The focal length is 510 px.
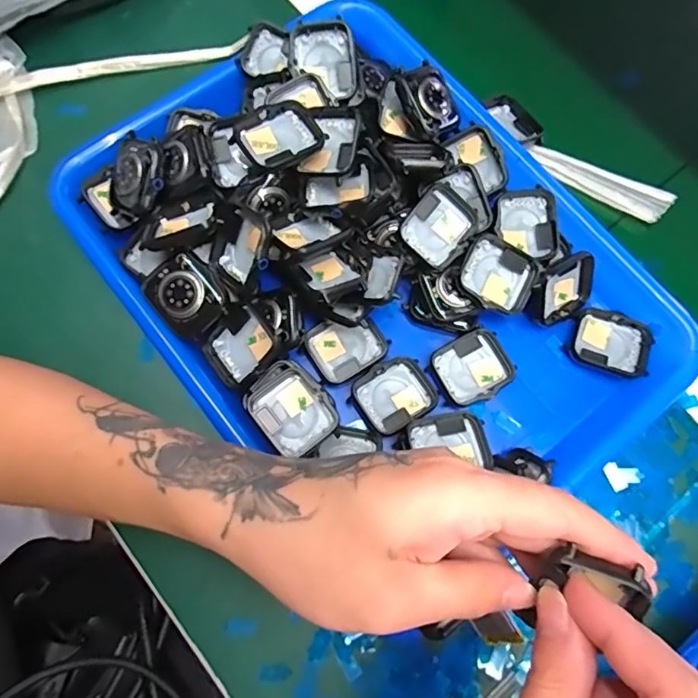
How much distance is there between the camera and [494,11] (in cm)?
211.1

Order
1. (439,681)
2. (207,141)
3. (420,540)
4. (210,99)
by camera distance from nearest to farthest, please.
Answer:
(420,540) → (439,681) → (207,141) → (210,99)

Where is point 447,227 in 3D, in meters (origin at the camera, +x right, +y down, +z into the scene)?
(0.059, -0.073, 0.308)

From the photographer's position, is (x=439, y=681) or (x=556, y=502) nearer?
(x=556, y=502)

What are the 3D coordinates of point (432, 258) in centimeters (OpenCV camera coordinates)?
(4.9, -5.3, 30.0)

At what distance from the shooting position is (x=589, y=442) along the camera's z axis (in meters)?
0.28

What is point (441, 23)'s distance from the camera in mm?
2157

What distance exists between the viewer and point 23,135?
0.33 m

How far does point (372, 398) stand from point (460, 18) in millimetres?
2360

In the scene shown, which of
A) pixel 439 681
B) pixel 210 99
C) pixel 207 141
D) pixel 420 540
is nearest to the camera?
pixel 420 540

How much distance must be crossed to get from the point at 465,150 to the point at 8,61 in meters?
0.32

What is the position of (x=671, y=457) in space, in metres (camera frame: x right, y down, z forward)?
(0.193, 0.065, 0.307)

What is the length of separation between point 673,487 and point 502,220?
188 millimetres

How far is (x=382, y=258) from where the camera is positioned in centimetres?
30.2

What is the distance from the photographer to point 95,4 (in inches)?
14.32

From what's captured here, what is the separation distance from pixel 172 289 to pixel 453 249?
161 millimetres

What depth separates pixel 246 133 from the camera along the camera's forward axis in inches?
11.27

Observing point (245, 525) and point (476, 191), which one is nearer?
point (245, 525)

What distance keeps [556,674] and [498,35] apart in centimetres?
254.5

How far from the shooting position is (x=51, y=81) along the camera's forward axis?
0.35 m

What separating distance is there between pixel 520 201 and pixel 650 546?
0.698ft

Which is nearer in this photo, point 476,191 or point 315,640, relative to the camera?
point 315,640

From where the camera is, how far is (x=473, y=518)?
0.17 m
